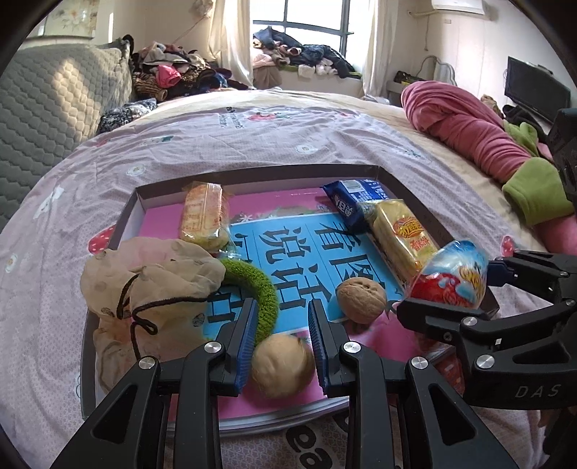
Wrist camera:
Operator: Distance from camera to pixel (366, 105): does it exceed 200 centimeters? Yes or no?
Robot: no
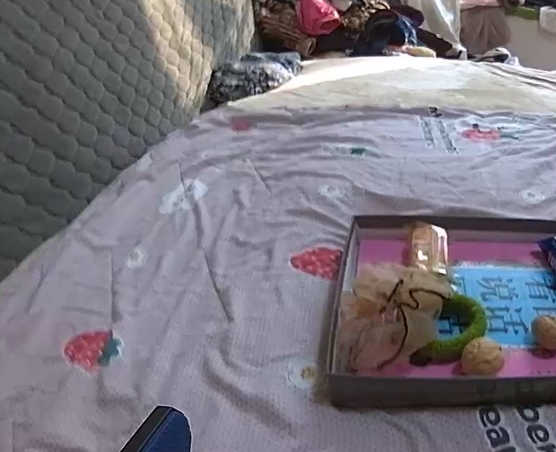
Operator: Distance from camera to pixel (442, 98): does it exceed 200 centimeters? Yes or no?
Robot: no
